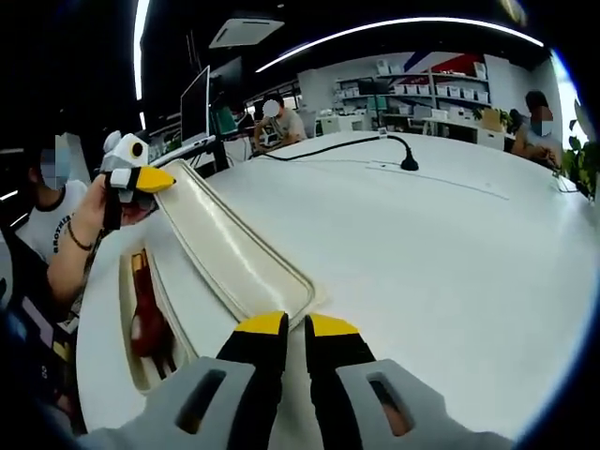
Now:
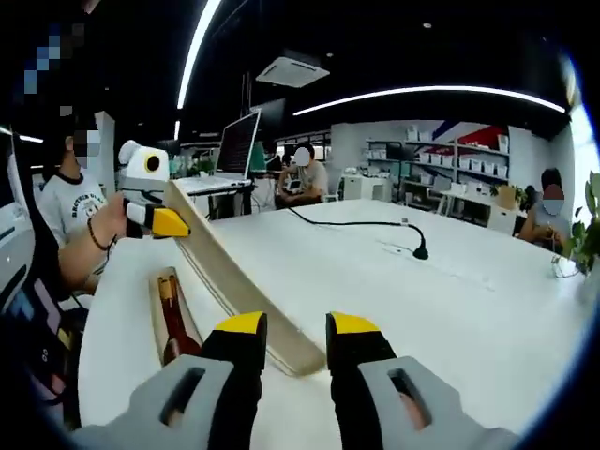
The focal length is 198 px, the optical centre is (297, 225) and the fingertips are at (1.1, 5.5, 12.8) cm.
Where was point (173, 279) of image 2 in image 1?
[146, 252]
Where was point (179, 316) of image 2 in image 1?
[150, 287]
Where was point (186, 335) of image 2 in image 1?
[153, 305]
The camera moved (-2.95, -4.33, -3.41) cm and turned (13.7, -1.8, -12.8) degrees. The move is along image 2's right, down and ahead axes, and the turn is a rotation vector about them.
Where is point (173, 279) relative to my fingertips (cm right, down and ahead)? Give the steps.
Match in image 1: (146, 252)
Lens distortion: too large to triangulate
Depth ≈ 25.0 cm
Right of the camera ≈ -18.7 cm
Down from the camera ≈ 8.3 cm
Offset = (right, down, depth) - fingertips = (-18.7, 8.3, 25.0) - (1.1, 5.5, 12.8) = (-19.8, 2.8, 12.2) cm
Between the fingers? no
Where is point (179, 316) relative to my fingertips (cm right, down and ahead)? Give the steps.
Match in image 1: (150, 287)
Lens distortion: too large to triangulate
Depth ≈ 18.8 cm
Right of the camera ≈ -14.1 cm
Down from the camera ≈ 10.9 cm
Offset = (right, down, depth) - fingertips = (-14.1, 10.9, 18.8) - (1.1, 5.5, 12.8) = (-15.2, 5.4, 6.0) cm
Between the fingers? no
